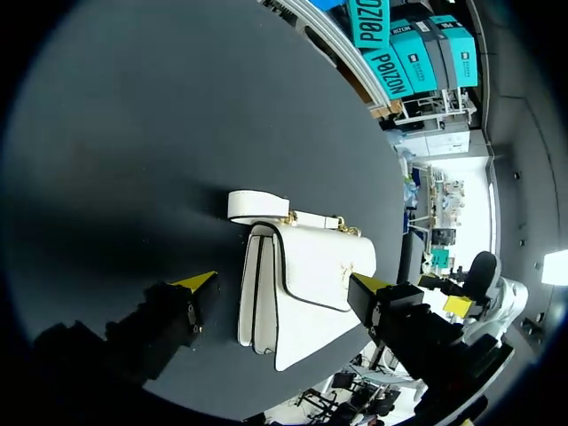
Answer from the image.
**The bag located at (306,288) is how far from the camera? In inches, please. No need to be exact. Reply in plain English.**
6 inches, roughly.

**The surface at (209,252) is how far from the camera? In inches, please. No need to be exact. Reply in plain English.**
6 inches, roughly.

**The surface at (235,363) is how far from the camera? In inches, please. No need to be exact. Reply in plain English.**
6 inches, roughly.

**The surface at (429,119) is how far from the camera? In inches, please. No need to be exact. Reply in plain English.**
102 inches, roughly.

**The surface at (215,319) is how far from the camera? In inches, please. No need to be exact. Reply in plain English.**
6 inches, roughly.

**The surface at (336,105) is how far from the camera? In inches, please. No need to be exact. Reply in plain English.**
13 inches, roughly.

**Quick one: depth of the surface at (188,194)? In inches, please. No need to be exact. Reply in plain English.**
Roughly 6 inches from the viewpoint.

